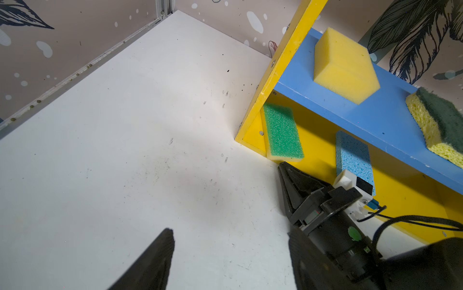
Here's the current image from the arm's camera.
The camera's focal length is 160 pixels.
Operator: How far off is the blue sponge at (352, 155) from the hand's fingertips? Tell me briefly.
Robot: It's 36.5 cm.
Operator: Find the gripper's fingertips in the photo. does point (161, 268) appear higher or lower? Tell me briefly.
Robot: Point (161, 268) is lower in the photo.
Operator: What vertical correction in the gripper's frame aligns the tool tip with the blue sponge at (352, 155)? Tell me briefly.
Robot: Shift 9.4 cm down.
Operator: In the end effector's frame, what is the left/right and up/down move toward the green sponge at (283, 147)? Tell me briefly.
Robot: Go 9.7 cm right and 5.5 cm down.
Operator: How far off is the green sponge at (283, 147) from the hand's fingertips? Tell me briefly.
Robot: It's 22.9 cm.
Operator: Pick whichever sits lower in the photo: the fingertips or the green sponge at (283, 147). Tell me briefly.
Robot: In the photo, the fingertips appear lower than the green sponge at (283, 147).
